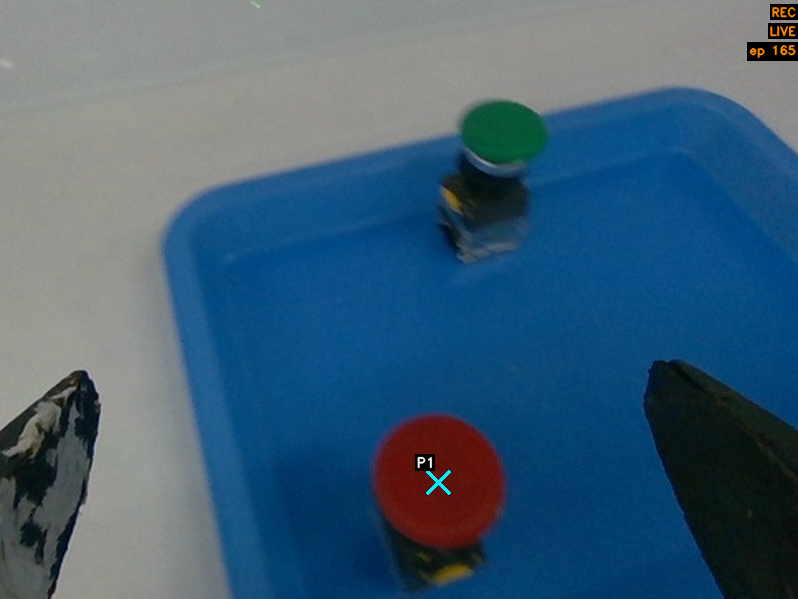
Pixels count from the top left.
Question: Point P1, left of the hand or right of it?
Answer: Right

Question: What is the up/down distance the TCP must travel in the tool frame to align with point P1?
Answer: 0.089 m down

